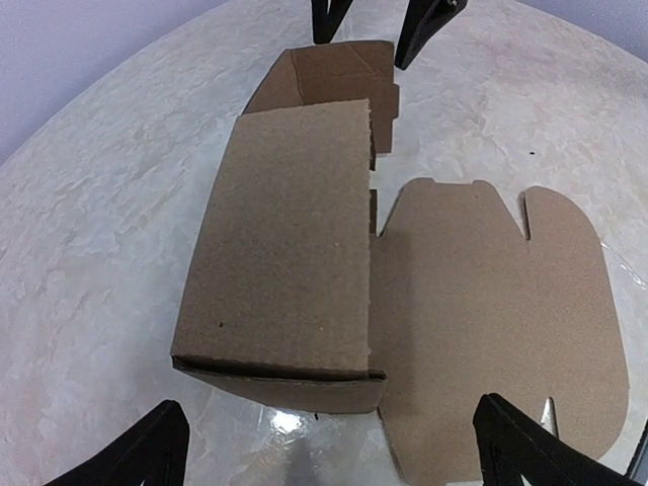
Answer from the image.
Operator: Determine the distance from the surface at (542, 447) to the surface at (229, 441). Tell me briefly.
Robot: Best guess: 16.2 centimetres.
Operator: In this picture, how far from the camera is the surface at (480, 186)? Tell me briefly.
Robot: 24.1 centimetres or so.
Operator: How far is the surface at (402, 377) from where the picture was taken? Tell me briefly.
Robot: Looks like 18.1 centimetres.
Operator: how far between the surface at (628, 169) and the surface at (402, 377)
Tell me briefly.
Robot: They're about 27.8 centimetres apart.
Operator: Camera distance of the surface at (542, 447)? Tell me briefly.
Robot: Roughly 6.0 centimetres.
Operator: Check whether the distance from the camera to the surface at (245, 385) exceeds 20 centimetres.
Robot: no
